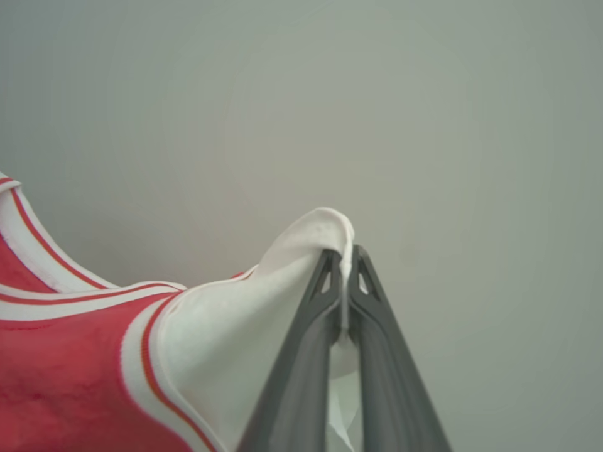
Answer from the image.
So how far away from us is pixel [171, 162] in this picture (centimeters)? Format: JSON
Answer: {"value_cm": 38.3}
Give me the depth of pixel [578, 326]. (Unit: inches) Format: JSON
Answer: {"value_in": 11.3}
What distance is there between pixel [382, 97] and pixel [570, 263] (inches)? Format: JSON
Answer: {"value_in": 9.9}
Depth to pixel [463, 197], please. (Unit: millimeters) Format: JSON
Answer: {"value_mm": 300}
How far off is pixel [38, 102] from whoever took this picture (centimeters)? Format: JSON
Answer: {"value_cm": 39.1}
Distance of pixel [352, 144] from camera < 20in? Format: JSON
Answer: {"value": true}
